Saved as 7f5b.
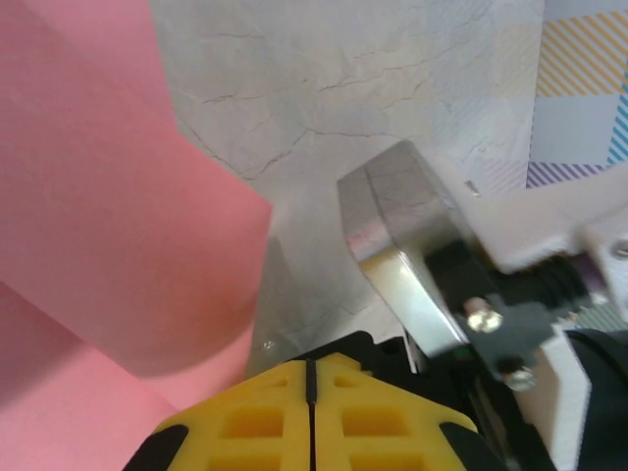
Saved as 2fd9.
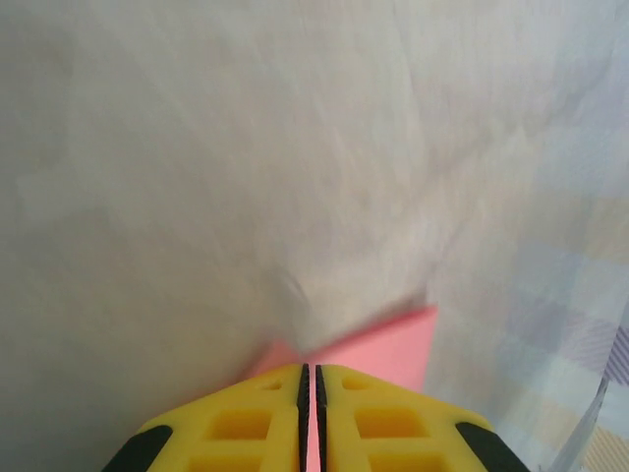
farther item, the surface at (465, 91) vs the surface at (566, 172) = surface at (566, 172)
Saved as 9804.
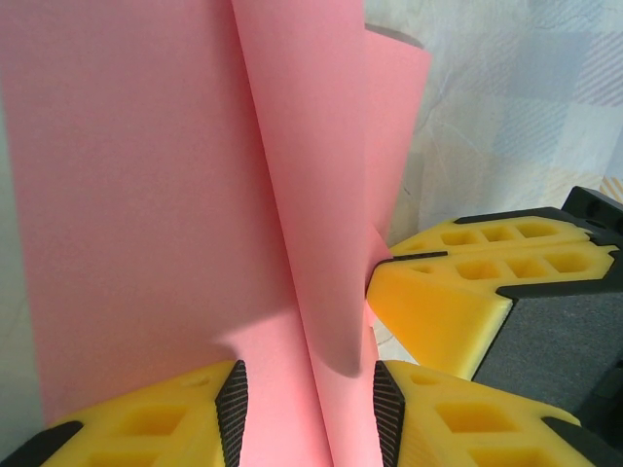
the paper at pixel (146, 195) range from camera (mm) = 62
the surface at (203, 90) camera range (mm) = 64
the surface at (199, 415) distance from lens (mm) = 65
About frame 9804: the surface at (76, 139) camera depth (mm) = 53
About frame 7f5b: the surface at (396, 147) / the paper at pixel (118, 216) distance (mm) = 74
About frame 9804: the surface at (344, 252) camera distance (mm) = 88
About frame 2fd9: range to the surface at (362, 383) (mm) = 79
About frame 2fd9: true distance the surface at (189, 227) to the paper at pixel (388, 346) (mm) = 78
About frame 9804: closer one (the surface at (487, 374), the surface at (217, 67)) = surface at (217, 67)
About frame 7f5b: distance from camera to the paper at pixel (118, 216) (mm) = 97
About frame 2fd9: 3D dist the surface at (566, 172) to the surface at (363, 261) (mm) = 150
